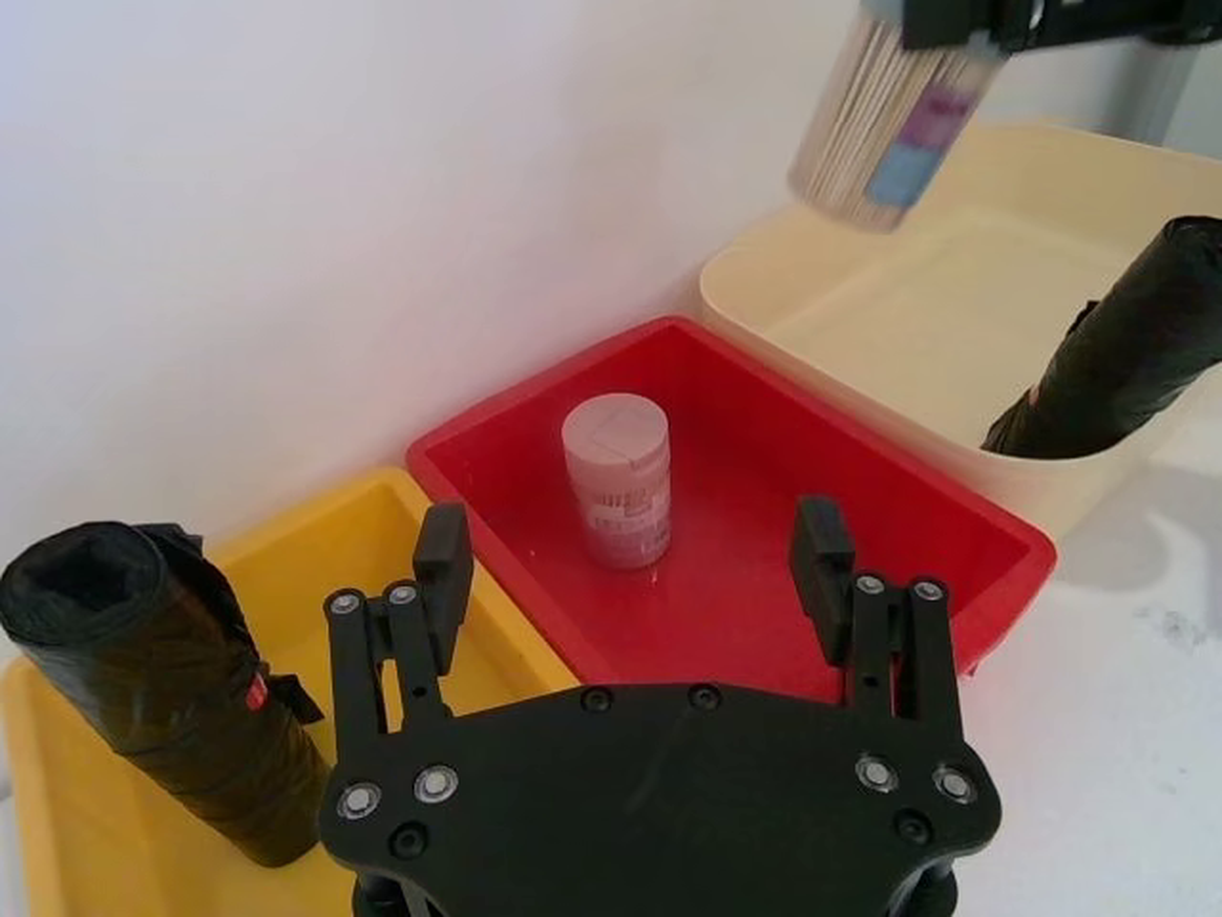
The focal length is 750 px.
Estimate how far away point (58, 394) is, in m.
0.27
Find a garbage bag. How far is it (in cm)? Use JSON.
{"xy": [134, 625], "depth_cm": 19.3}
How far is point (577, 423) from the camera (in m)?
0.35
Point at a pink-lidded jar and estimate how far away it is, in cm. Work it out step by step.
Location: (617, 434)
Edges: (615, 394), (615, 568)
Apparent size = 568 − 394 = 174 px
Real size ≈ 8.7 cm
Depth = focal length × real size / apparent size = 750 × 8.7 / 174 = 37.5 cm
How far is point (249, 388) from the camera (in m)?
0.32
